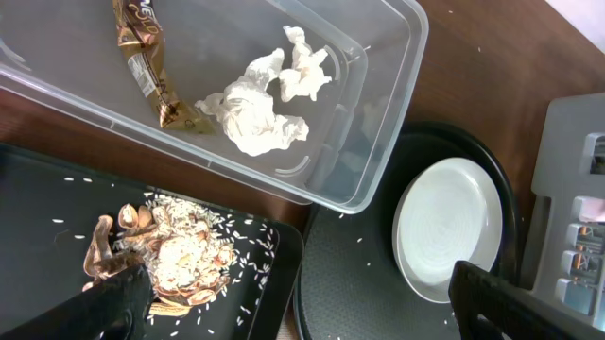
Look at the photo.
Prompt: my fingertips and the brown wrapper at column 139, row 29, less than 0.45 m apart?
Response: yes

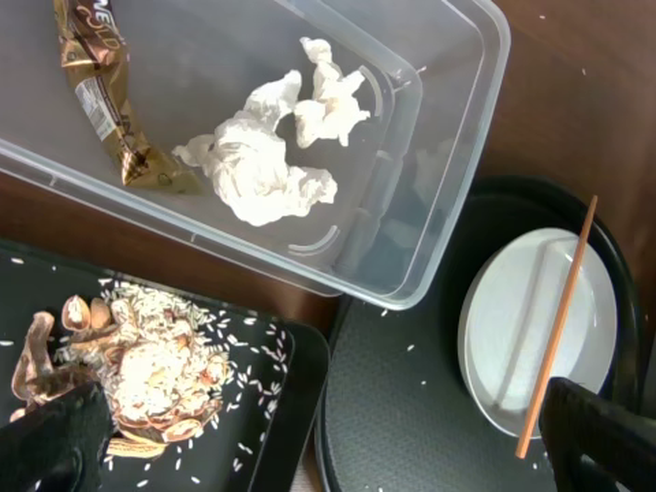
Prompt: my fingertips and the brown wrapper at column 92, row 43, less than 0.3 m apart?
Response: yes

